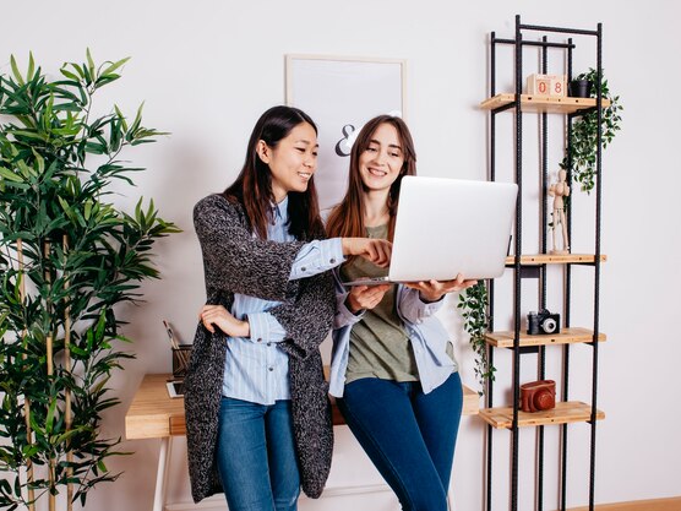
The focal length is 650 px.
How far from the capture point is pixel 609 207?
256 centimetres

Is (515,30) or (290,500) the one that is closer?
(290,500)

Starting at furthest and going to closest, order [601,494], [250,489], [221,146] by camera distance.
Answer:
[601,494] → [221,146] → [250,489]

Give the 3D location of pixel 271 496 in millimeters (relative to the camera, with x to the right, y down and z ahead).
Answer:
(-160, 559, 1510)

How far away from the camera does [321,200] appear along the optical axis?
2283 millimetres

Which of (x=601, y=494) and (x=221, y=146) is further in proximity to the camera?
(x=601, y=494)

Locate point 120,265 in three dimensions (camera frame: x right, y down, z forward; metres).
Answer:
(-0.68, 0.03, 2.01)

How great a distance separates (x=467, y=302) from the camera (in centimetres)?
238

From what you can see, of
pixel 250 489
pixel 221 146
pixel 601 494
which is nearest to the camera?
pixel 250 489

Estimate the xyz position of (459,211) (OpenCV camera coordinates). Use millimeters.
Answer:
(251, -93, 1361)

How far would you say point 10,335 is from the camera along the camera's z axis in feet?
7.08

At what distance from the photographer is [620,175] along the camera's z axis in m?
2.56

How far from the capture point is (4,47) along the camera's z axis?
2.09 m

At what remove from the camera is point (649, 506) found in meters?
2.65

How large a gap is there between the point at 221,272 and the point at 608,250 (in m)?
1.72

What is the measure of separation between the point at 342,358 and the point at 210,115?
100cm

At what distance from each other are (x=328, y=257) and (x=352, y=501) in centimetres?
135

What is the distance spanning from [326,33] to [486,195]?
3.81ft

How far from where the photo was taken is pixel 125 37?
2155 mm

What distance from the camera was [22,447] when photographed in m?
1.92

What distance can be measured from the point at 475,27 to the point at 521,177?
58cm

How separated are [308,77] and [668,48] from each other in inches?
57.8
